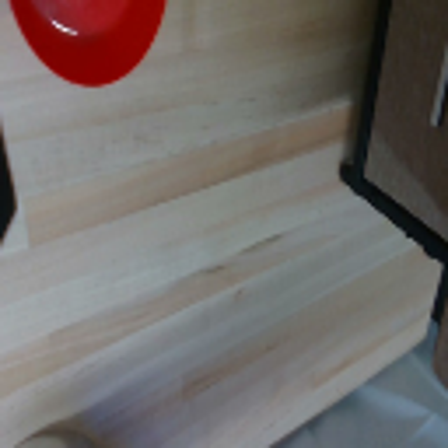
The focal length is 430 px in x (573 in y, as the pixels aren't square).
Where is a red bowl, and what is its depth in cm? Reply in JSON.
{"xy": [89, 33], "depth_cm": 33.3}
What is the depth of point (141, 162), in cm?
39.8
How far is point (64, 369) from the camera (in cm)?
42.2
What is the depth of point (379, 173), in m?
0.513
